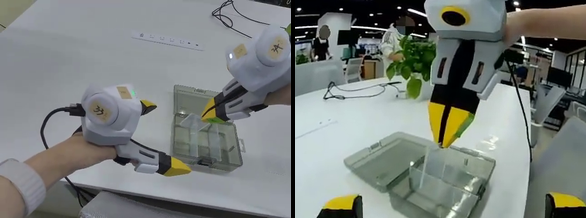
Query: Need depth of the box at (448, 200) from the camera.
Result: 21.9 cm.
Query: Work out which of the spot at pixel (419, 142) and the potted plant at (410, 61) is closer to the camera.
Result: The spot at pixel (419, 142).
Query: Looking at this photo, what's the depth of the spot at pixel (340, 42)?
Result: 303.9 cm.
Query: How far is the spot at pixel (569, 188) from where the picture was taken?
Result: 18.2 cm.
Query: Looking at this photo, what's the depth of the spot at pixel (496, 22)?
Result: 13.3 cm.
Query: The spot at pixel (515, 102) is how far from the camera?
Result: 98.5 cm.
